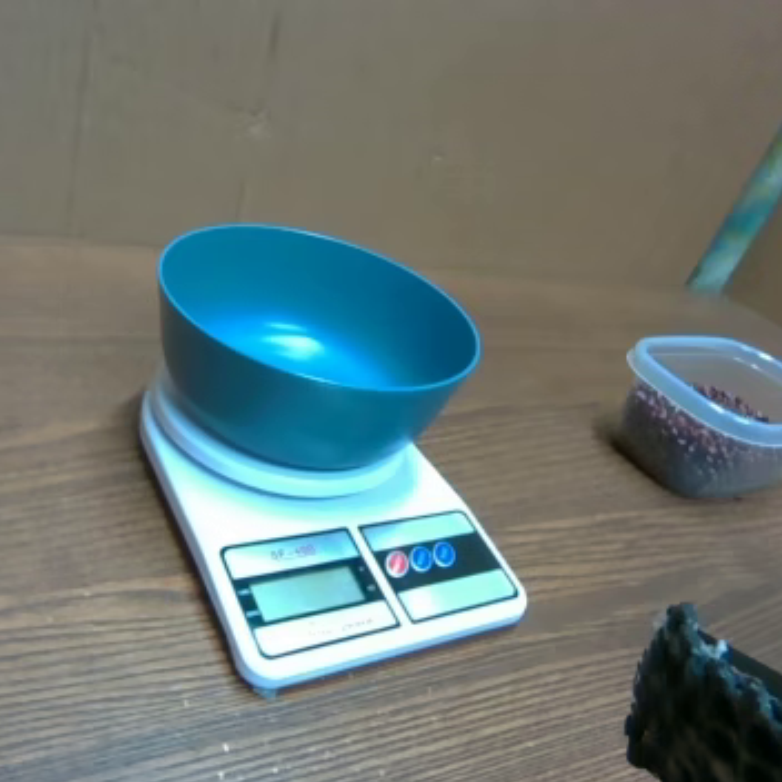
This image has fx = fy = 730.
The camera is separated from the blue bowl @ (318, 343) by 44.8 cm.
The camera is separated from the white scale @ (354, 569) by 33.0 cm.
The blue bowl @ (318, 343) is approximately 13.5 cm in width.
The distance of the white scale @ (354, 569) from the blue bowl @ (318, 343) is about 16.4 cm.
